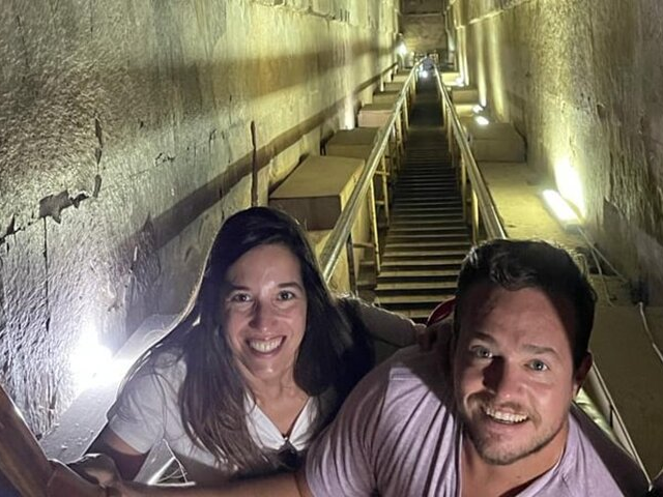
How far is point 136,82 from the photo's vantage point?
2968mm

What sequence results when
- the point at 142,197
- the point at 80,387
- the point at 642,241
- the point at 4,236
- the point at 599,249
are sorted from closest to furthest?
the point at 4,236 < the point at 80,387 < the point at 142,197 < the point at 642,241 < the point at 599,249

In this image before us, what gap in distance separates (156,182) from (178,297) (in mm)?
532

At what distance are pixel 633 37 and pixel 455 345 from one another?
9.47 ft

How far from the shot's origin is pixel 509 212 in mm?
5110

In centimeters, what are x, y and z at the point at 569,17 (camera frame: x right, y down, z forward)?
(159, -155, 535)

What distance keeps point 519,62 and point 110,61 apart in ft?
21.1

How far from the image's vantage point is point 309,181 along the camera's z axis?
556 centimetres

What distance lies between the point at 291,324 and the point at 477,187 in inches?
94.5

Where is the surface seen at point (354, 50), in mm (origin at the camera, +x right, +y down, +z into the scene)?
(357, -3039, 12303)

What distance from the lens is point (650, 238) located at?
139 inches

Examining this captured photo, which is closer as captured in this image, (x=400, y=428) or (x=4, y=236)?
(x=400, y=428)

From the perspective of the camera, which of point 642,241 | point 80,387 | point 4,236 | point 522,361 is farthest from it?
point 642,241

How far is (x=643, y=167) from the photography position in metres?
3.62

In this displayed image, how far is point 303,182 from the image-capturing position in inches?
219

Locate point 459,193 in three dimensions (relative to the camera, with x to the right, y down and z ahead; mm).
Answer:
(1417, -614, 8889)

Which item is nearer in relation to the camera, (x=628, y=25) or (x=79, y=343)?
(x=79, y=343)

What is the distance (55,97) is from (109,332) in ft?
2.67

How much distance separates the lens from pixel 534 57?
7195 mm

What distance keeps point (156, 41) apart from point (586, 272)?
2.41 metres

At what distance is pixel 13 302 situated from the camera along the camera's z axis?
204 cm

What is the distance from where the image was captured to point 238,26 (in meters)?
4.72

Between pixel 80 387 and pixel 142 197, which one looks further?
pixel 142 197
